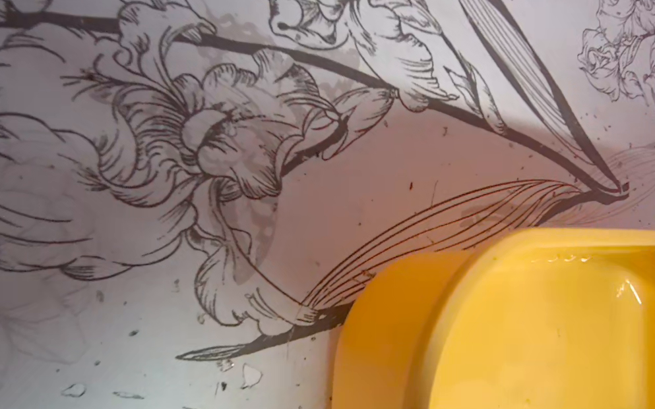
The spot at pixel 241,199 has a depth from the camera of 151 mm.
The distance between the lens and the spot at pixel 251,275 is 151 mm.
From the spot at pixel 212,352 to the spot at pixel 209,286 it is 20 mm.
The 3D distance between the spot at pixel 334,298 and the spot at pixel 499,335 comes to 88 mm.
